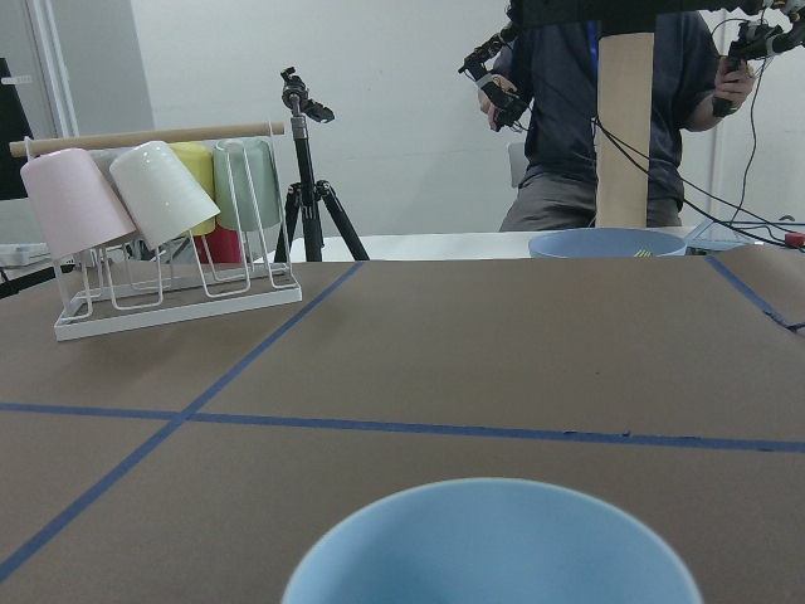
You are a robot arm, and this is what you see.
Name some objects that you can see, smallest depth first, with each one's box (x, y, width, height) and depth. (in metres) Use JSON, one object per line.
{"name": "pink cup", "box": [20, 148, 116, 111], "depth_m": 0.504}
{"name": "white cup", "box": [109, 141, 111, 108], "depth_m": 0.525}
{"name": "yellow cup", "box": [169, 142, 47, 93], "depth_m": 0.568}
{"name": "white cup rack", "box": [11, 123, 291, 218], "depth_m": 0.622}
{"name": "black tripod", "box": [274, 67, 95, 195], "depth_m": 0.873}

